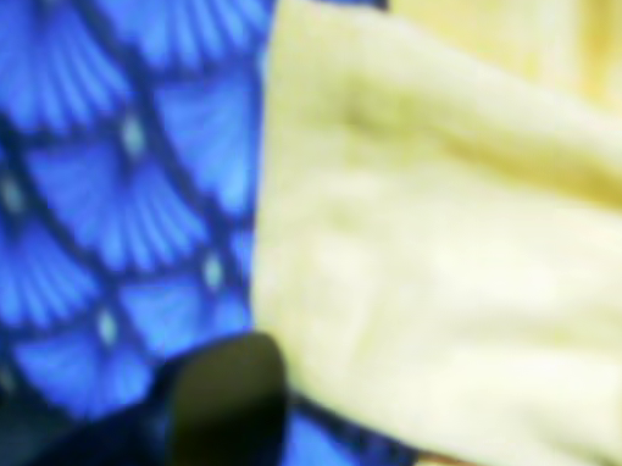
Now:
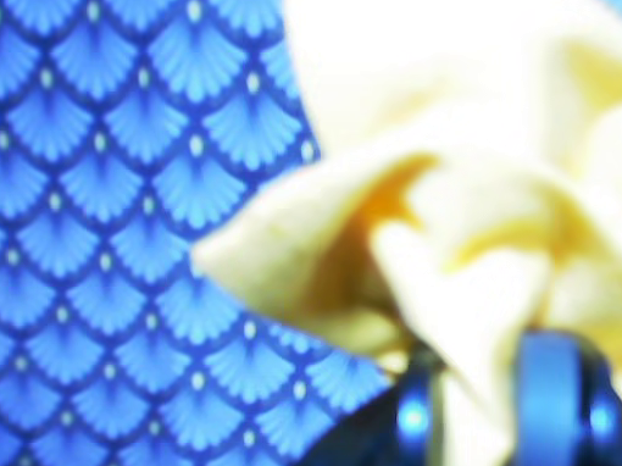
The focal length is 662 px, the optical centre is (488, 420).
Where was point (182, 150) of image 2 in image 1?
out of view
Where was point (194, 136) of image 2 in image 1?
out of view
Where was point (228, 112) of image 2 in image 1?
out of view
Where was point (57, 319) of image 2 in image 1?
out of view
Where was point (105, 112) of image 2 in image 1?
out of view
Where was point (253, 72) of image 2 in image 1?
out of view
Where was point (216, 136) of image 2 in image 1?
out of view
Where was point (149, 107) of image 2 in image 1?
out of view
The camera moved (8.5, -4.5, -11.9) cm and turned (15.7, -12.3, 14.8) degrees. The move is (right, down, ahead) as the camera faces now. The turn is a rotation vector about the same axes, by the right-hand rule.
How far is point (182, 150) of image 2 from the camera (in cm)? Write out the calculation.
Same point in image 1: out of view, so can't triangulate
Estimated depth ≈ 21.9 cm
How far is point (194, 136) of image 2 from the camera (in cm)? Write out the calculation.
Same point in image 1: out of view, so can't triangulate
Estimated depth ≈ 21.7 cm
